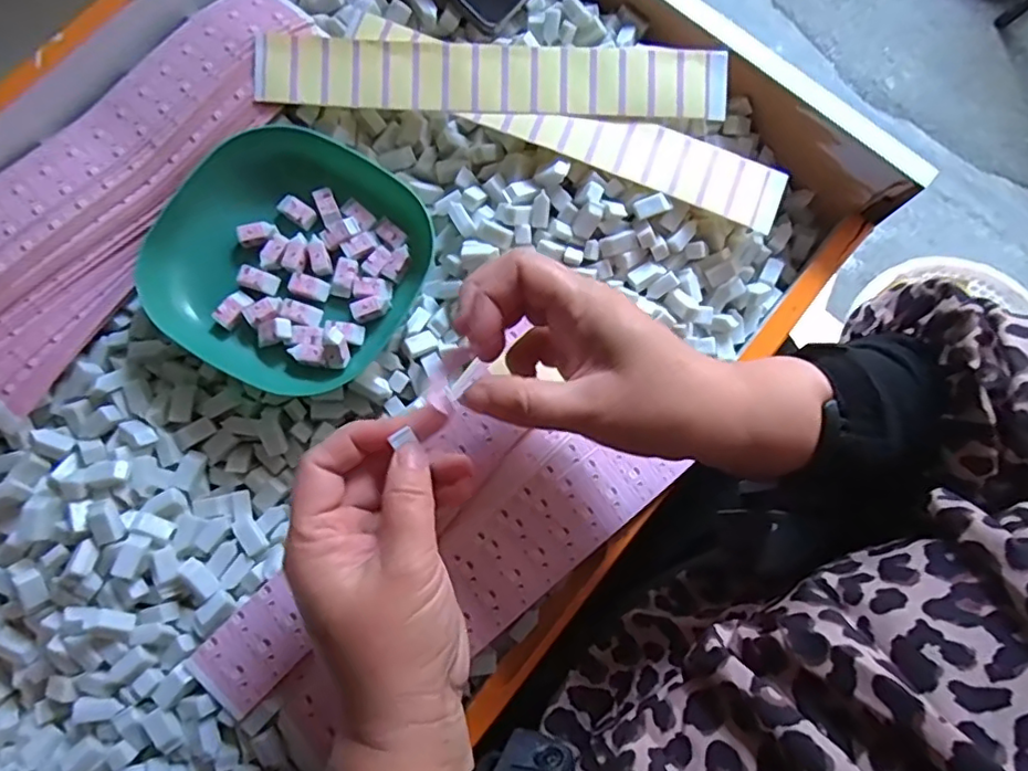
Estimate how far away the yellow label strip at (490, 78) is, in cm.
36.1
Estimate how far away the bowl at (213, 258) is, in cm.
34.5
